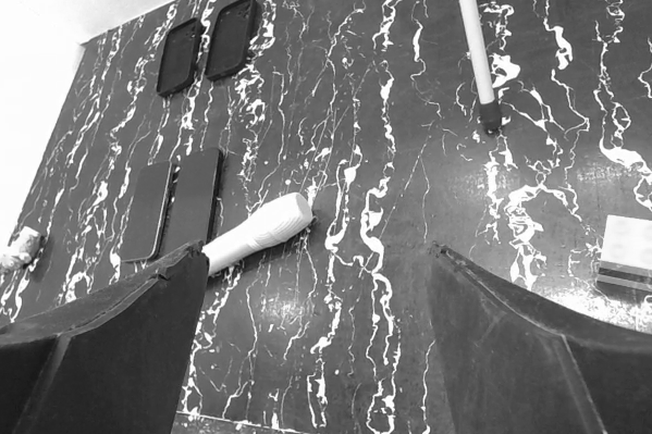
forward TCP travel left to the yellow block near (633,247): 2.6 inches.
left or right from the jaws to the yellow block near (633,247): Right.
